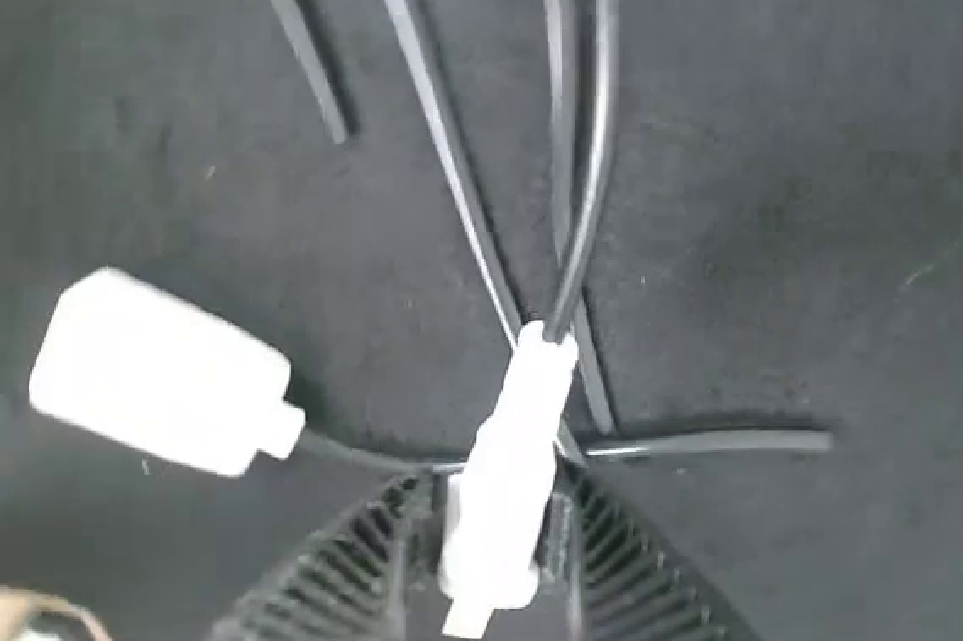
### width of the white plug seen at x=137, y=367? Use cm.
3.5

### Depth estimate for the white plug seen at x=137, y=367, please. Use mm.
170

